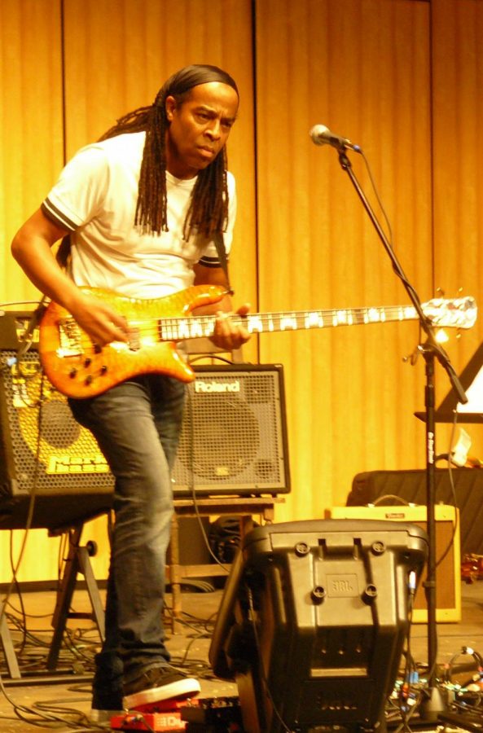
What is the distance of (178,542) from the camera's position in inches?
400

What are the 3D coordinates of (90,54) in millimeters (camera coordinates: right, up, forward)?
(-842, 1742, 10771)

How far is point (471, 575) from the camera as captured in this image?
10.5 meters

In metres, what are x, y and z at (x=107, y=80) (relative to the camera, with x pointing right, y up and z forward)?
(-0.76, 1.61, 10.85)

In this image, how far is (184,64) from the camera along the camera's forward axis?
441 inches

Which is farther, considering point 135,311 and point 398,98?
point 398,98

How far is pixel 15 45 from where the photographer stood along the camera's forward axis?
10.5m

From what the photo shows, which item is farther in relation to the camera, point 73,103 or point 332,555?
point 73,103

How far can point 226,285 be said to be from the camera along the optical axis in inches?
217

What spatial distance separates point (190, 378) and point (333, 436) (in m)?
6.55

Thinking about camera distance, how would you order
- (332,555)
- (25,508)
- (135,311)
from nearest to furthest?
(332,555)
(135,311)
(25,508)

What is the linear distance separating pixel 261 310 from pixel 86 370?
646 centimetres

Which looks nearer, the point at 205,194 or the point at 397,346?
the point at 205,194

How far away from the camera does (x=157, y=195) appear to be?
5.02m

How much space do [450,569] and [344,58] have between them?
13.9 feet

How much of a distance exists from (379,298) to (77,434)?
560cm

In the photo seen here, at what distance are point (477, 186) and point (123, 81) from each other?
8.49 feet

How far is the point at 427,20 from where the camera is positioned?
12.1 meters

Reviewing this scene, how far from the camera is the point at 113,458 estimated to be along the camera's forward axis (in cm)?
485

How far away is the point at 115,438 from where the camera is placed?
15.8 ft

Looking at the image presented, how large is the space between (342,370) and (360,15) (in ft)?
7.12

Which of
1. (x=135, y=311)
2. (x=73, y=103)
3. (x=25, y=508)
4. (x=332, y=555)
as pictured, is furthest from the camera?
(x=73, y=103)

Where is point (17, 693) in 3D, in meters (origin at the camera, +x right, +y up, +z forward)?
(-0.70, -1.02, 6.01)
